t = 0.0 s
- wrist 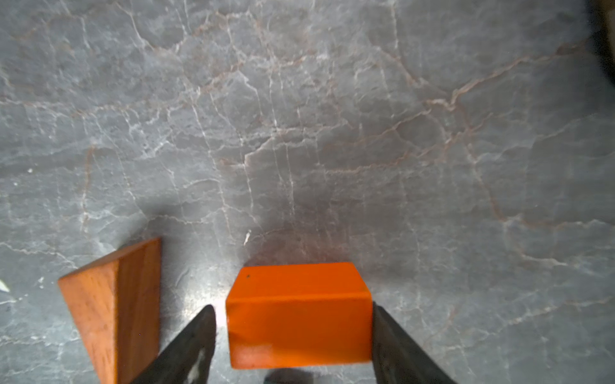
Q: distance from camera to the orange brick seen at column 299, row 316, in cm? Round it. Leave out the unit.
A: 8
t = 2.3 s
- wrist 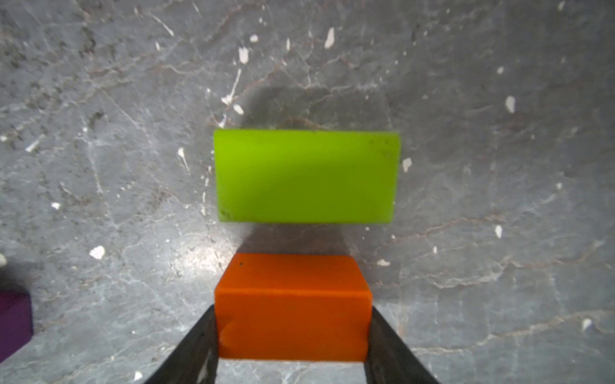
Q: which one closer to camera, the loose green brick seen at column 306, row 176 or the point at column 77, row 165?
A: loose green brick seen at column 306, row 176
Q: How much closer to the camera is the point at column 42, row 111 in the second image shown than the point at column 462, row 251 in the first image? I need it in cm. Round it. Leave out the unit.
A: 2
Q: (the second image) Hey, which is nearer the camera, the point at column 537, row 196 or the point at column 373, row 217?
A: point at column 373, row 217
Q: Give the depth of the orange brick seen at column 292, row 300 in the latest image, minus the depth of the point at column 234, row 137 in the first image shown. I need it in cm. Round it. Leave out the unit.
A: -2
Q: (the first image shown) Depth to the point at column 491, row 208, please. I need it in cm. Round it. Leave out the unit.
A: 11
